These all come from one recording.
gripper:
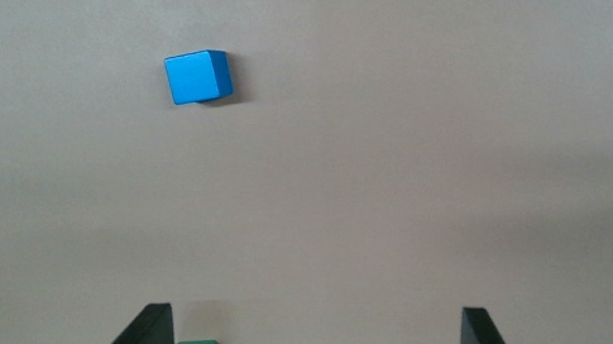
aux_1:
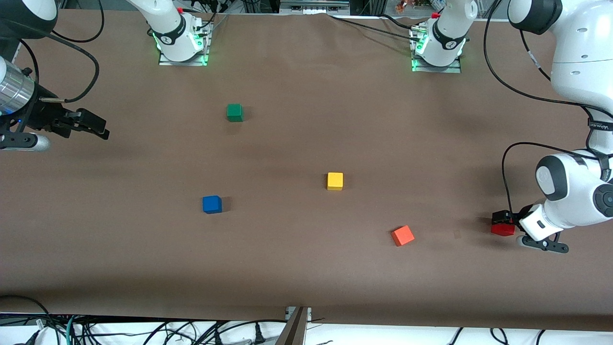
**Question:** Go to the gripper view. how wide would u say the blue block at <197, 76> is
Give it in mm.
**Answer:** Roughly 66 mm

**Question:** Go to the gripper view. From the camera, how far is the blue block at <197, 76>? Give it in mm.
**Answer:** Roughly 497 mm

